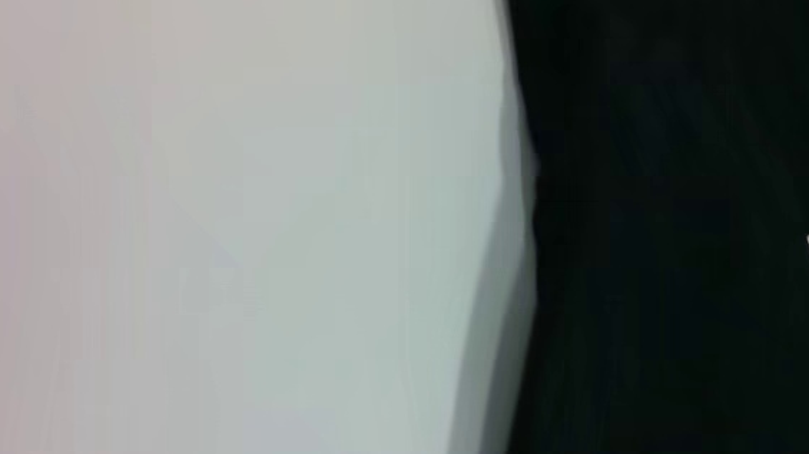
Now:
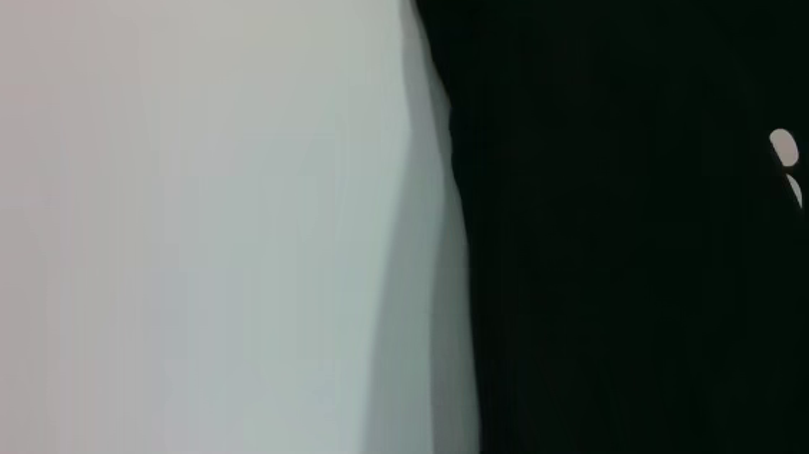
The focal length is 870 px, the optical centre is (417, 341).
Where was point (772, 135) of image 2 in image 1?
[808, 237]
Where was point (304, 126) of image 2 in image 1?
[412, 162]
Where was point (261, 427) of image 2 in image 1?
[344, 427]
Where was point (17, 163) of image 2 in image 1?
[166, 150]
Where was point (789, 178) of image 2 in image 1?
out of view
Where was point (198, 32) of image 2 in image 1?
[332, 63]
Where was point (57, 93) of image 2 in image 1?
[208, 94]
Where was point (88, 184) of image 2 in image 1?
[223, 179]
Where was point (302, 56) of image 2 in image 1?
[417, 100]
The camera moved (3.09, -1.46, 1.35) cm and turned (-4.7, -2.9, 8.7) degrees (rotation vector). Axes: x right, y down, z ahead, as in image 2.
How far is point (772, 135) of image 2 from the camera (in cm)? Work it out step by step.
Same point in image 1: (808, 237)
Lens distortion: small
With the camera's turn undone = (808, 237) rotated by (4.7, 2.9, -8.7) degrees = (842, 96)
Disparity in x = 842 - 772 = 70 px
Pixels from centre = 842 - 417 = 425 px
Depth = (focal length * move right - pixels from centre * move ahead) / disparity = (870 * 3.09 - 425 * 1.35) / 70 = (2688.3 - 573.75) / 70 = 2114.55 / 70 = 30.2 cm
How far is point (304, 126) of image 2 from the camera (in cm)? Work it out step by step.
Same point in image 1: (412, 162)
Lens distortion: small
With the camera's turn undone = (412, 162) rotated by (4.7, 2.9, -8.7) degrees = (423, 86)
Disparity in x = 423 - 304 = 119 px
Pixels from centre = 423 - 417 = 6 px
Depth = (focal length * move right - pixels from centre * move ahead) / disparity = (870 * 3.09 - 6 * 1.35) / 119 = (2688.3 - 8.1) / 119 = 2680.2 / 119 = 22.5 cm
